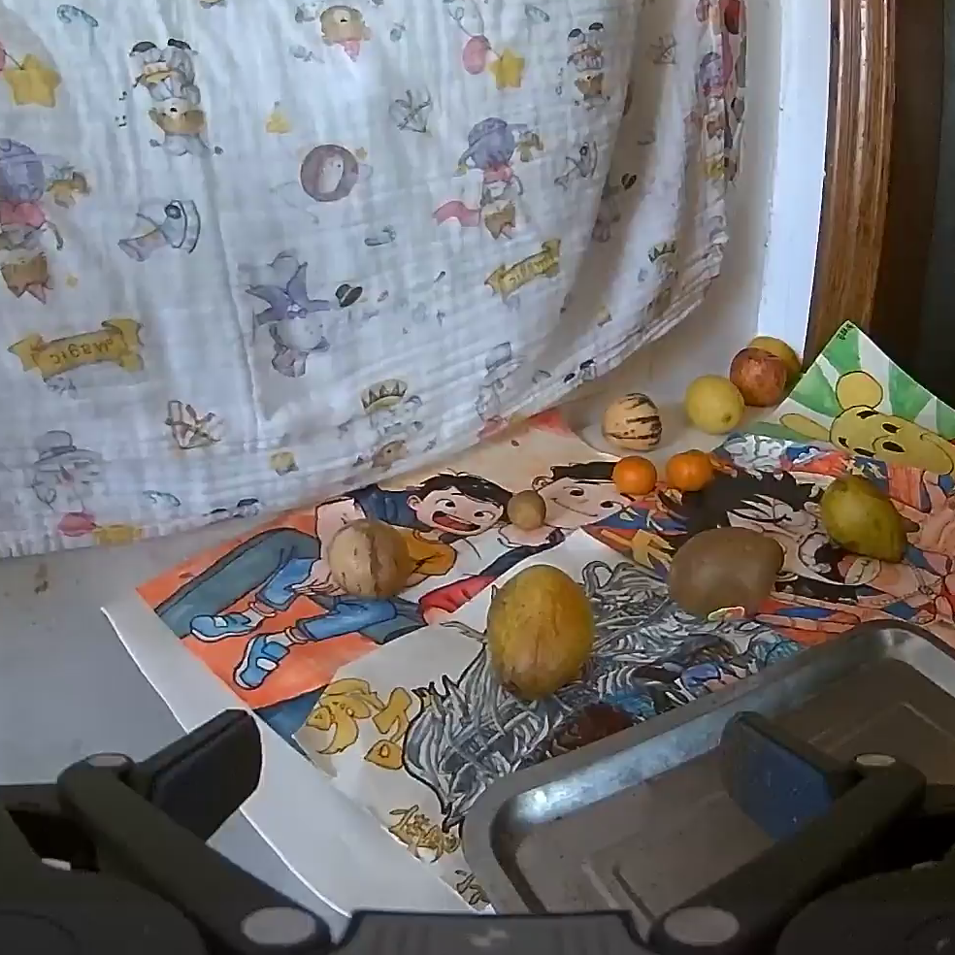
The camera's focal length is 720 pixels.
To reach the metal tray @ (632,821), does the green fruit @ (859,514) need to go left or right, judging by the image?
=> left
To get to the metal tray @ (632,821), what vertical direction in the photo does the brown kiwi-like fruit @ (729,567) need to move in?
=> down
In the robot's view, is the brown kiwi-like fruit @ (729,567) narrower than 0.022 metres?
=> no
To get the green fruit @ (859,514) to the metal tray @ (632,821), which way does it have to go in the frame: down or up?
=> down
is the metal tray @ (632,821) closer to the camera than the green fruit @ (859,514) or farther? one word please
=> closer
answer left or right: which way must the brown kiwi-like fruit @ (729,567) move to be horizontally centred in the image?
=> left
